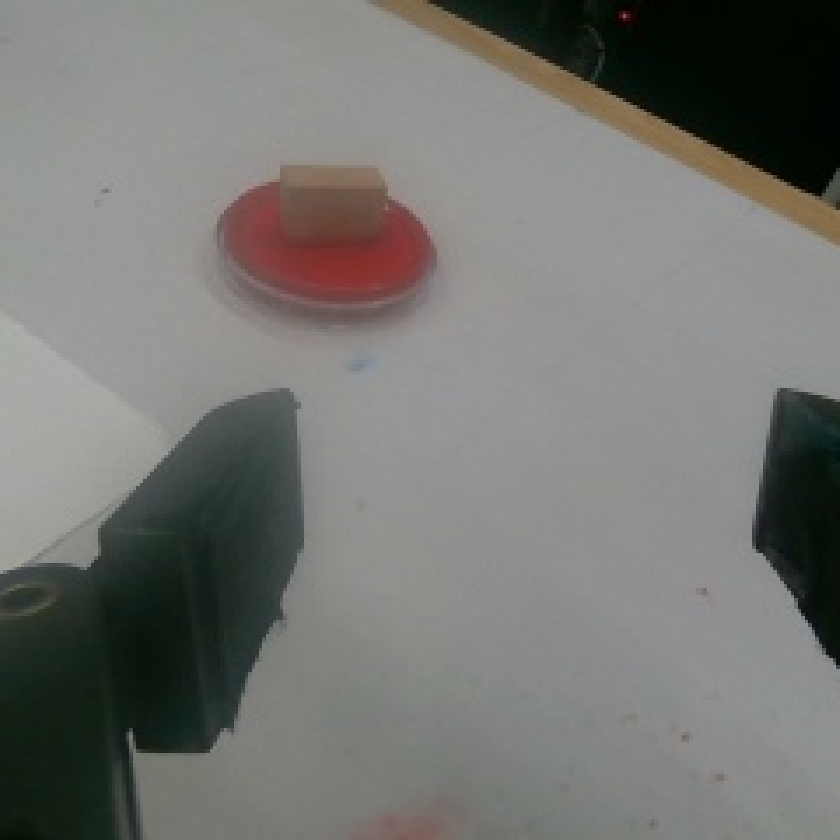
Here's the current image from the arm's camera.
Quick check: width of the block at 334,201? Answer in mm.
about 25 mm
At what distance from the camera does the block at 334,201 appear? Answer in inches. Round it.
about 10 in
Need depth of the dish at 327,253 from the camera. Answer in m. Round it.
about 0.27 m
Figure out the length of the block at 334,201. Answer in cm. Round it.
about 4 cm
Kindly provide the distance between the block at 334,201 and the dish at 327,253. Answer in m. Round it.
about 0.02 m
